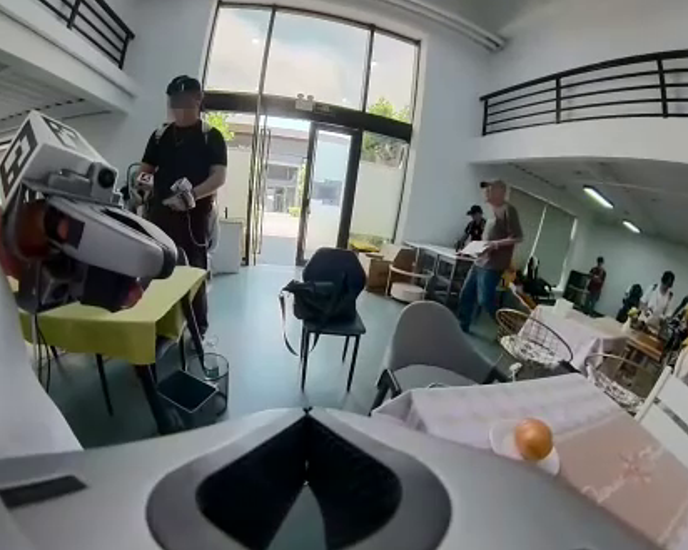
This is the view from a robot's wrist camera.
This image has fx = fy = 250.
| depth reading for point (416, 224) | 4.44 m. |
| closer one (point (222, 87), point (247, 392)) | Point (247, 392). |
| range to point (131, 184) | 2.72 m. |
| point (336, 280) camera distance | 1.65 m. |
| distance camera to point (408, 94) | 4.03 m. |
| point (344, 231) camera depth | 4.39 m. |
